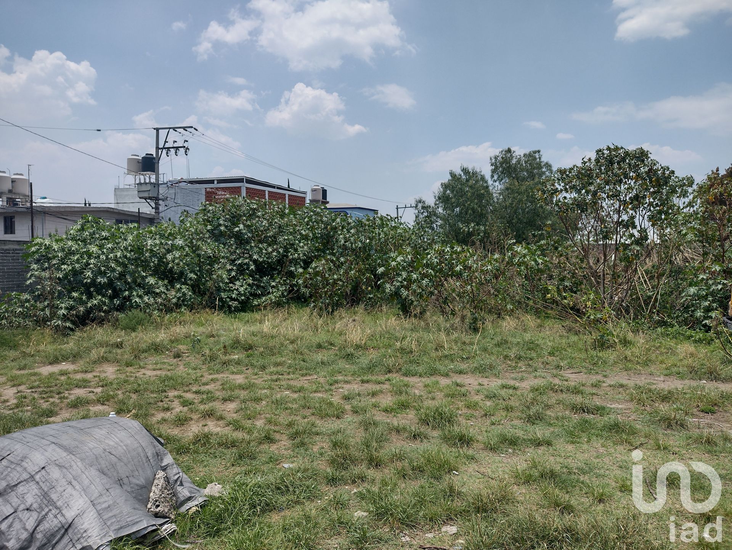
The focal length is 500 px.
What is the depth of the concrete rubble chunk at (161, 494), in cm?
301.4
